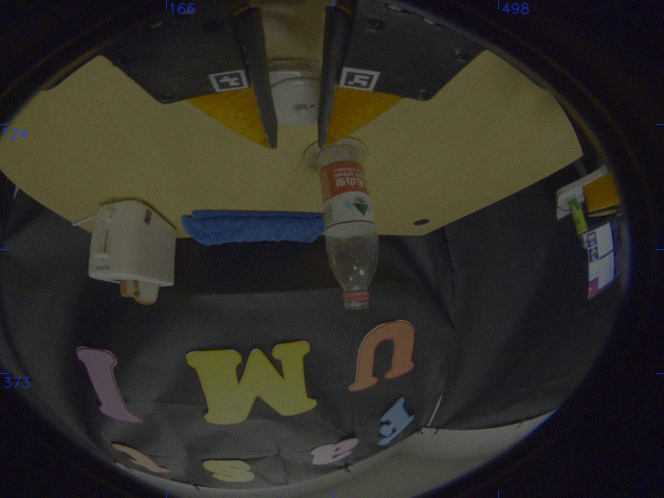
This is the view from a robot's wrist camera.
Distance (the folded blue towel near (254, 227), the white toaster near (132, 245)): 30.0 cm.
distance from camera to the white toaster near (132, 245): 26.4 cm.
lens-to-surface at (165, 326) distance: 41.5 cm.
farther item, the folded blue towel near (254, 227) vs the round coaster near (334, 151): The folded blue towel.
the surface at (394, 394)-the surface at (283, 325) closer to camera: The surface at (283, 325).
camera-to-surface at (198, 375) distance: 42.2 cm.
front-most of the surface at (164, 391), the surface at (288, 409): The surface at (164, 391).
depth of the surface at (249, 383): 49.3 cm.
